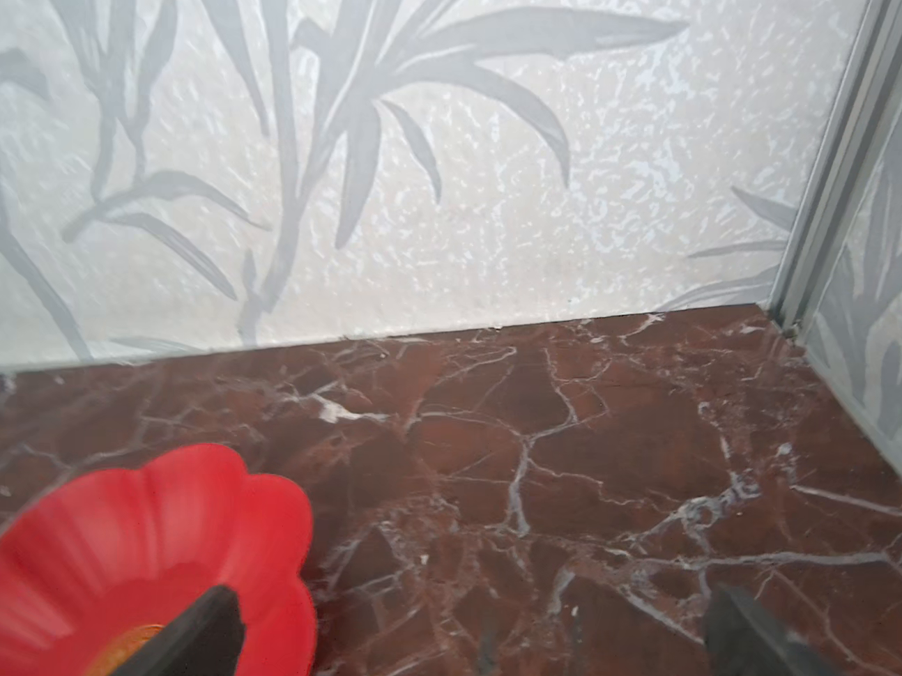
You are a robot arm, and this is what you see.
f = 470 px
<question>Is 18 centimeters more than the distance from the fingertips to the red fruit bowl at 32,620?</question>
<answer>no</answer>
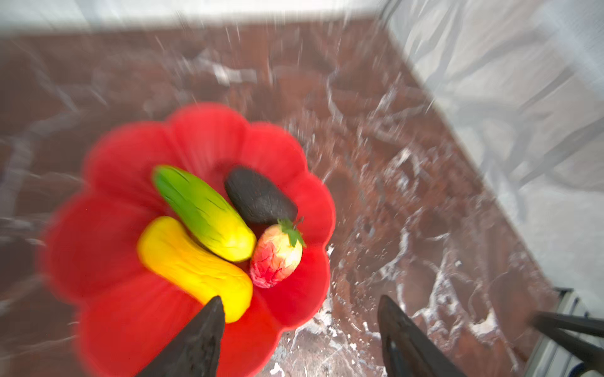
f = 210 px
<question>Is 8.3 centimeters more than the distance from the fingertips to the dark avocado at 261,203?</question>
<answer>no</answer>
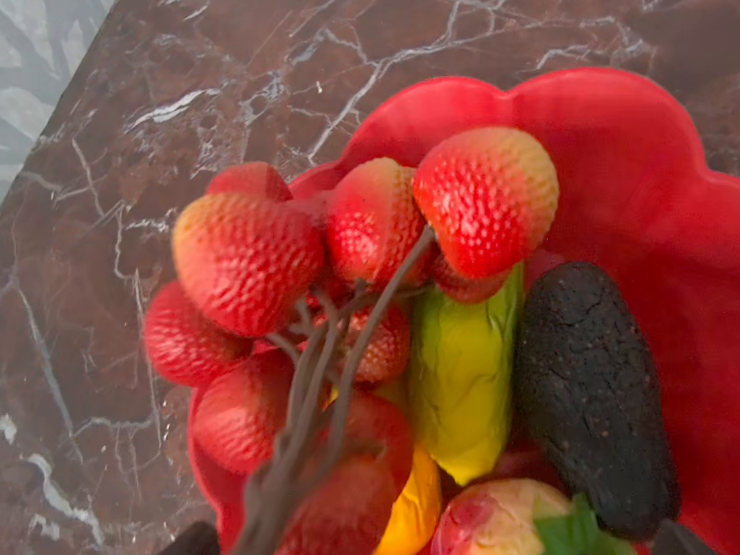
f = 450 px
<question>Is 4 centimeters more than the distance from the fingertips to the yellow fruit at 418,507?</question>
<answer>no</answer>
